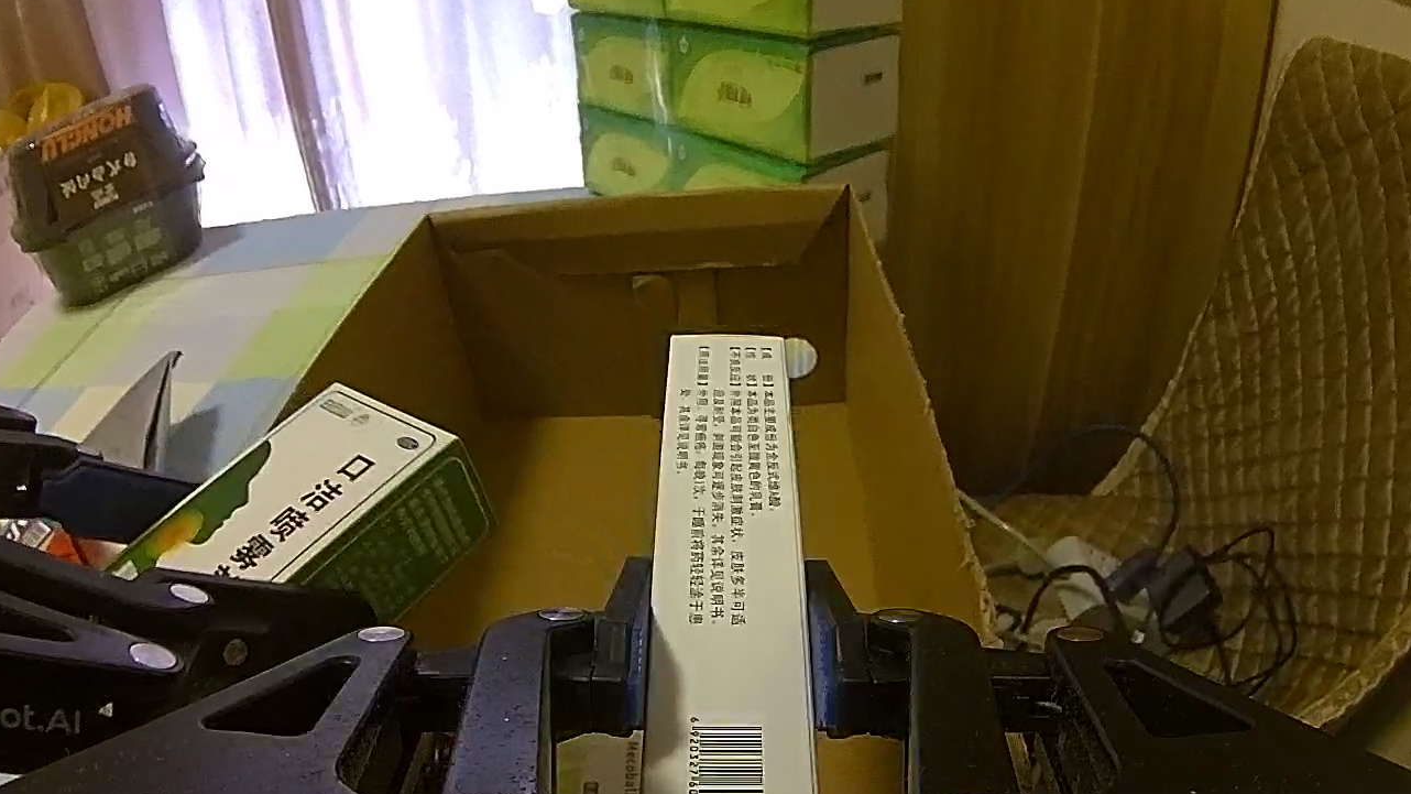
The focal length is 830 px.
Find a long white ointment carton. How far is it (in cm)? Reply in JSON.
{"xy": [728, 546], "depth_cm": 12.9}
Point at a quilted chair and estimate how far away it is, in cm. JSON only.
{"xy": [1391, 370], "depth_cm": 45.5}
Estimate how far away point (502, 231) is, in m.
0.39
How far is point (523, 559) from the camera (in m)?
0.37
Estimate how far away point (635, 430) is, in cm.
44.5
